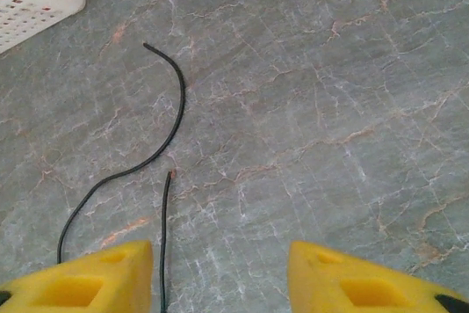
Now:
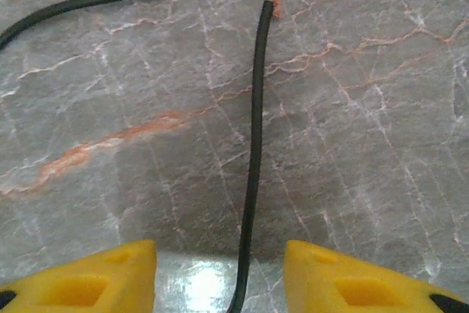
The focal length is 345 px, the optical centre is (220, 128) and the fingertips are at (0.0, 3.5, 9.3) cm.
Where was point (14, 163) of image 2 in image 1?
[92, 241]
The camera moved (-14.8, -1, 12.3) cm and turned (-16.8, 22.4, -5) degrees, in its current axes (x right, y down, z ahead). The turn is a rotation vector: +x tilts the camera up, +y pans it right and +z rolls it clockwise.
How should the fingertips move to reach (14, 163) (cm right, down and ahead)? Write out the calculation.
In image 1: (92, 241)
Lens distortion: small
Corrected for the turn = (92, 241) rotated by (16.8, -22.4, 5) degrees = (-93, 130)
Shift in x = -93 − 14 = -107 px
Pixels from centre = -93 − 220 = -313 px
Depth = (focal length × move right − pixels from centre × move ahead) / shift = (345 × (-14.8) − (-313) × 12.3) / (-107) = (-5106 − (-3849.9)) / (-107) = -1256.1 / (-107) = 11.7 cm
Right of the camera = (x − centre x) × depth / focal length = (14 − 220) × 11.7 / 345 = -7.0 cm
Down from the camera = (y − centre y) × depth / focal length = (163 − 128) × 11.7 / 345 = 1.2 cm
Offset = (right, down, depth) − fingertips = (-7.0, 1.2, 11.7) − (0.0, 3.5, 9.3) = (-7.0, -2.3, 2.4) cm
Between the fingers? no
